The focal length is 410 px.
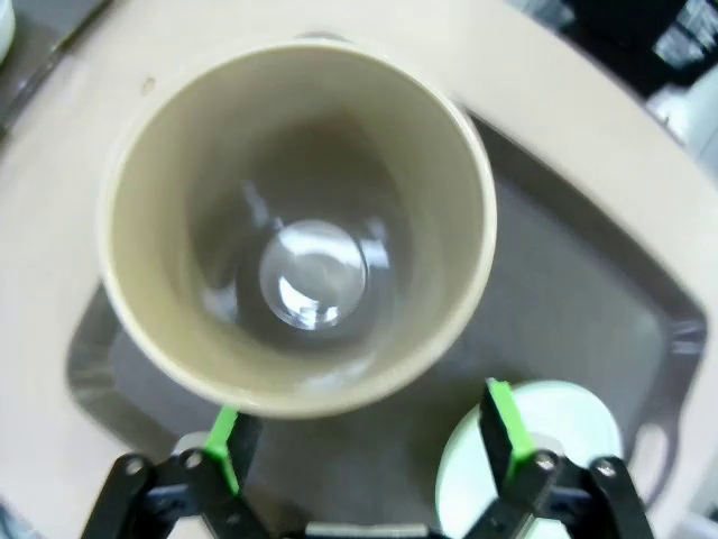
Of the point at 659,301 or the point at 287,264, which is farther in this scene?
the point at 659,301

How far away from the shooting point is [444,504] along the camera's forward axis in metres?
0.182

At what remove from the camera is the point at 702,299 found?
27.5cm

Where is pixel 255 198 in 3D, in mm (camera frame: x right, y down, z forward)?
(-47, -35, 170)

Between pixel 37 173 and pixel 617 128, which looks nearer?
pixel 37 173

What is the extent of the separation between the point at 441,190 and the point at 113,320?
21.5 cm

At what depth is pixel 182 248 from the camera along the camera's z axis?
0.122 m

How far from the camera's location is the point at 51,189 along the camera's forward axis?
23.3 centimetres

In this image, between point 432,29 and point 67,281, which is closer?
point 67,281

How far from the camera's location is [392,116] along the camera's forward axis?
10.5 cm

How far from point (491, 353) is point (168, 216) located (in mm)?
207

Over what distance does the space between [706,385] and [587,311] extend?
173 mm

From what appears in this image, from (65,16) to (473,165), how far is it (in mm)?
401

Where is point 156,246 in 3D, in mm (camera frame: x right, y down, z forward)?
(-57, -9, 102)

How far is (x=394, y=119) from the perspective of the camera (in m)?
0.106

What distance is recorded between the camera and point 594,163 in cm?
27.4

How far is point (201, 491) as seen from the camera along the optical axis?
83 millimetres

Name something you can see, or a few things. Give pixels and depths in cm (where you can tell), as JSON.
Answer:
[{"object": "tan tumbler", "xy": [297, 225], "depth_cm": 22.9}, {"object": "mint bowl", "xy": [550, 444]}]
